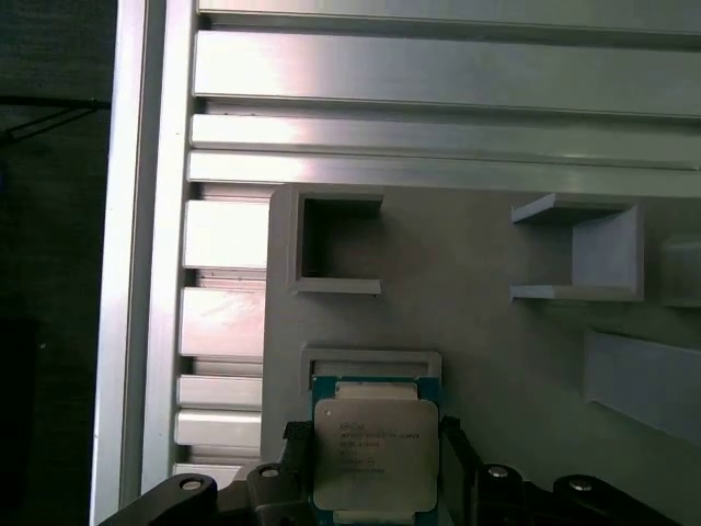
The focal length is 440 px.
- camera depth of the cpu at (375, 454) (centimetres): 14.6
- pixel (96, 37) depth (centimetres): 107.4
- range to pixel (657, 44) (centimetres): 20.5
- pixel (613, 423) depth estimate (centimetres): 19.0
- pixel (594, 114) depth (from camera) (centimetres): 20.1
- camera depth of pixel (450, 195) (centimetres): 19.3
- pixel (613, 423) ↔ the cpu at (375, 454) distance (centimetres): 11.7
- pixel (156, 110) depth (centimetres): 20.2
